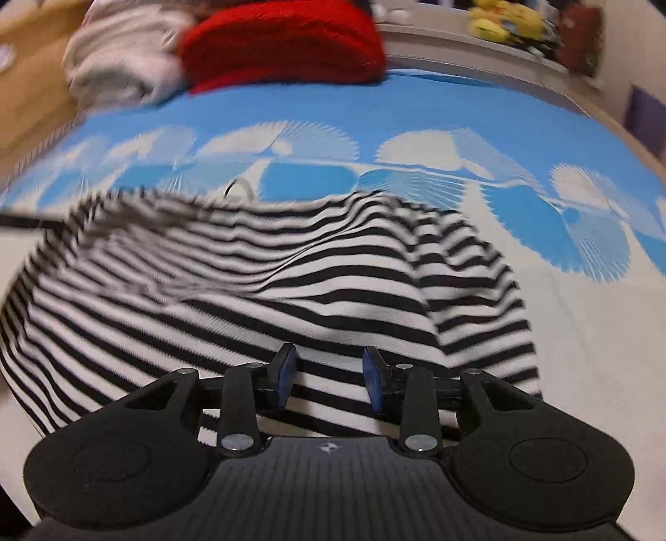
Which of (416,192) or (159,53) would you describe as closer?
(416,192)

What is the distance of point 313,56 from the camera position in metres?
0.650

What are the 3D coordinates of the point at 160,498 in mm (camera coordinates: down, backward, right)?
(37, -36, -29)

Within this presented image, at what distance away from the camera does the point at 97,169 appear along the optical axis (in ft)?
1.602

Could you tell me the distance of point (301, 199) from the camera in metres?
0.361

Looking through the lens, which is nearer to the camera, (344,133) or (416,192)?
(416,192)

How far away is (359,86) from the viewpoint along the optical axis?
691 millimetres

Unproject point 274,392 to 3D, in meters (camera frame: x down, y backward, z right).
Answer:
(0.034, -0.086, -0.017)

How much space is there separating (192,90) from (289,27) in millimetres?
362

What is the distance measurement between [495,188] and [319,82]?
593mm

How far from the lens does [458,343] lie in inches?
6.70

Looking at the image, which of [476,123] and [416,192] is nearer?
[416,192]

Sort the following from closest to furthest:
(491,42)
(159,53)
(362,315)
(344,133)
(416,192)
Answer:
(362,315)
(416,192)
(344,133)
(159,53)
(491,42)

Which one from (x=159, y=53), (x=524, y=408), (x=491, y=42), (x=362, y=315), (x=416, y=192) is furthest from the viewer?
(x=491, y=42)

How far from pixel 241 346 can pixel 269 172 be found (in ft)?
0.987

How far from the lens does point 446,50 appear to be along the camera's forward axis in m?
0.921

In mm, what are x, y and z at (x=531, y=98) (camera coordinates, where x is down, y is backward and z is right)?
(-595, -736, 665)

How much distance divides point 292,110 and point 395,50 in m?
0.761

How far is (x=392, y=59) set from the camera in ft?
2.976

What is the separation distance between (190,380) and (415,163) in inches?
16.44

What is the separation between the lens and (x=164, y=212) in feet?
0.886

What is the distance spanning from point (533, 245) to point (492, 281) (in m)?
0.172

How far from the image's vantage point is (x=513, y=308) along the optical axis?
17.5 cm
